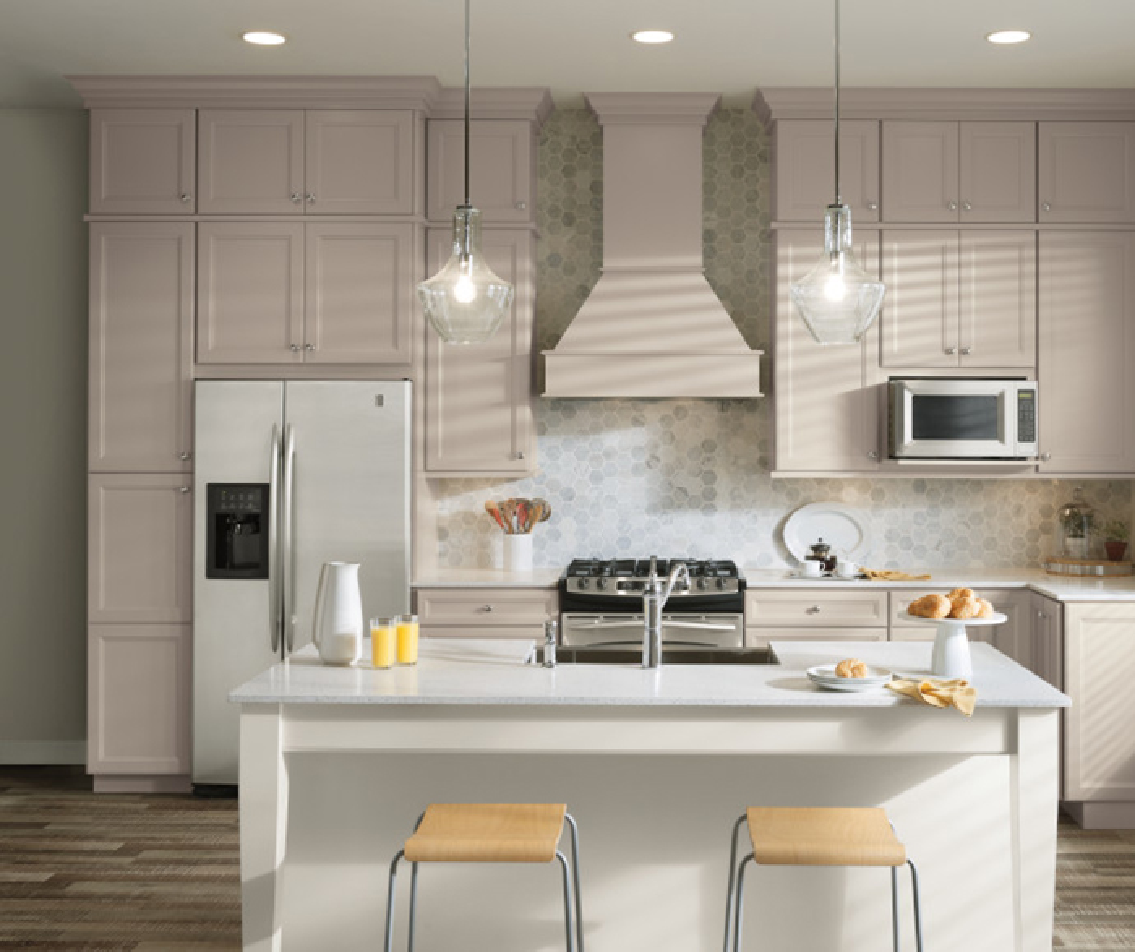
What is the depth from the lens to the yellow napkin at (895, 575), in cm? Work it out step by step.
Edge pixels: (859, 572), (931, 578)
Actual size across the view ≈ 28.7 cm
Size in pixels = √((931 - 859)² + (578 - 572)²) = 72 px
Focal length ≈ 1280 px
Depth = focal length × actual size / size in pixels = 1280 × 28.7 / 72 = 510.2 cm
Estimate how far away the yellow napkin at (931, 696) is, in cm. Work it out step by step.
Edge pixels: (889, 681), (975, 705)
Actual size across the view ≈ 20.1 cm
Size in pixels = √((975 - 889)² + (705 - 681)²) = 89 px
Depth = focal length × actual size / size in pixels = 1280 × 20.1 / 89 = 289.1 cm
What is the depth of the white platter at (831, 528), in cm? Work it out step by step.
Edge pixels: (780, 533), (870, 532)
Actual size across the view ≈ 38.9 cm
Size in pixels = √((870 - 780)² + (533 - 532)²) = 90 px
Depth = focal length × actual size / size in pixels = 1280 × 38.9 / 90 = 553.2 cm
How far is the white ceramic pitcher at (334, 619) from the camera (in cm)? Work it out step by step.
Edge pixels: (337, 560), (337, 665)
Actual size across the view ≈ 26.5 cm
Size in pixels = 665 - 560 = 105 px
Depth = focal length × actual size / size in pixels = 1280 × 26.5 / 105 = 323.0 cm
